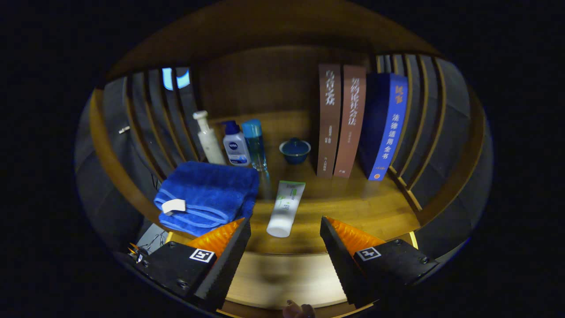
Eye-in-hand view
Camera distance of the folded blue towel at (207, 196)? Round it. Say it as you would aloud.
Twenty centimetres.
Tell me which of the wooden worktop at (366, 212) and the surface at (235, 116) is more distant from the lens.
The surface at (235, 116).
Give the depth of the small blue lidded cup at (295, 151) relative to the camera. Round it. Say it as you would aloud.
Thirty-three centimetres.
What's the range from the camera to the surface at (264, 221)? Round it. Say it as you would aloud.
Twenty-three centimetres.
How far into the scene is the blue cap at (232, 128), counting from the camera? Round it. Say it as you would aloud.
Thirty centimetres.
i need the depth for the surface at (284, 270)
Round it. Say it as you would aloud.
Fifteen centimetres.
